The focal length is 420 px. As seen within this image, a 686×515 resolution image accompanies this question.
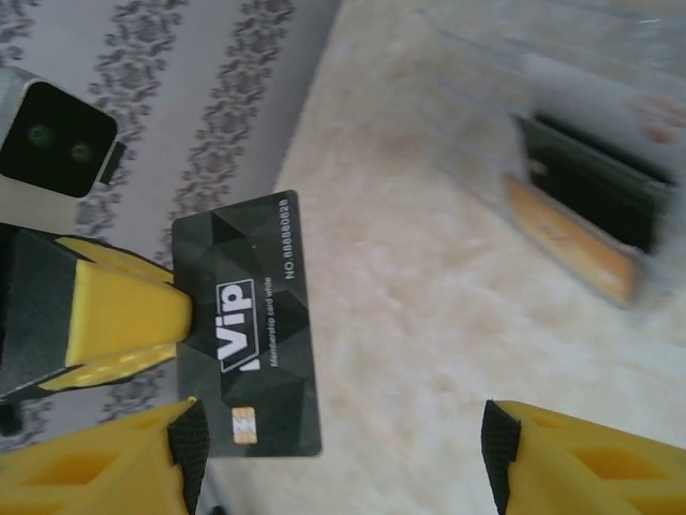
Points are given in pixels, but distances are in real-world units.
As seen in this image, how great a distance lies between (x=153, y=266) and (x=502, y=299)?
0.715 ft

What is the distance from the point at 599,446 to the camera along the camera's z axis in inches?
2.74

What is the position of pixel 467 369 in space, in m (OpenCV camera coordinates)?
(0.087, 0.075, 0.293)

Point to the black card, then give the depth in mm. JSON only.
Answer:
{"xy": [252, 322], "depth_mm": 141}

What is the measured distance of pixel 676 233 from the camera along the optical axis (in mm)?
218

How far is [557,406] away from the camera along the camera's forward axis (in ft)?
0.796

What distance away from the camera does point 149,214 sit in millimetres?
567

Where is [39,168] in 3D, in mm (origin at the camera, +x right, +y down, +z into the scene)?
(-127, -39, 174)

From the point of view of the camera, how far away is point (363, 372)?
0.369 m

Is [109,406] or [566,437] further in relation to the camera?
[109,406]

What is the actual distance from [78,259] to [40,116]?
7.4 cm

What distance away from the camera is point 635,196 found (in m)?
0.185

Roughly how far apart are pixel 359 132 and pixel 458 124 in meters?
0.136

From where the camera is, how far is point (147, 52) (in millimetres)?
516

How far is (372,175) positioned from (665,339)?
0.283 meters

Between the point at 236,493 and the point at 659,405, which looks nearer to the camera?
the point at 659,405

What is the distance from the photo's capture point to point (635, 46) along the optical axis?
10.11 inches
